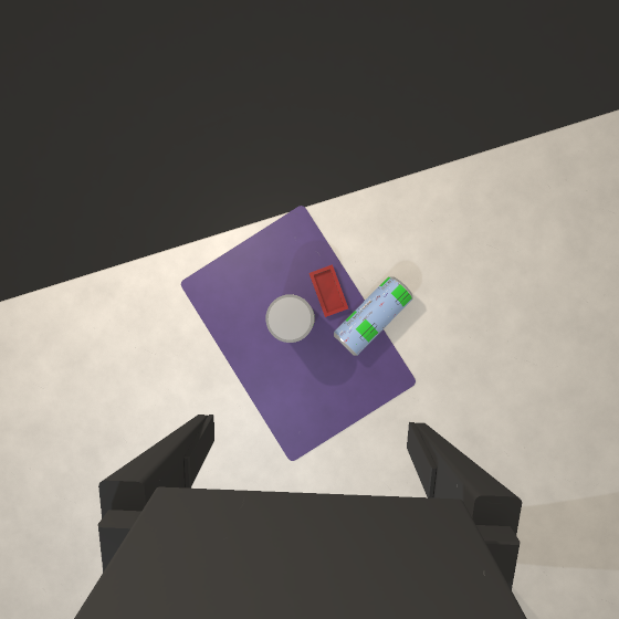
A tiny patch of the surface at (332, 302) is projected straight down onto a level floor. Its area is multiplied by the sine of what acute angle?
around 89 deg
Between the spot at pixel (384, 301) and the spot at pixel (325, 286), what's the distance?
around 104 mm
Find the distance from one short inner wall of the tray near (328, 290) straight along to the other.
around 67 mm
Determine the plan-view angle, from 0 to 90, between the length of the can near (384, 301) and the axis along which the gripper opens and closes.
around 47 deg
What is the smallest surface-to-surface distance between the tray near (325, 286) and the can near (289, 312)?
around 15 mm
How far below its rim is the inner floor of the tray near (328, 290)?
around 8 mm
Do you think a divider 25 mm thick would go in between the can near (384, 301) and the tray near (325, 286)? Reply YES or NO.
NO
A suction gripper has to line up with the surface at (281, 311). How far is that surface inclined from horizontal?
around 0 deg
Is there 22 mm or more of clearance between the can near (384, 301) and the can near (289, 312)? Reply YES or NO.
YES
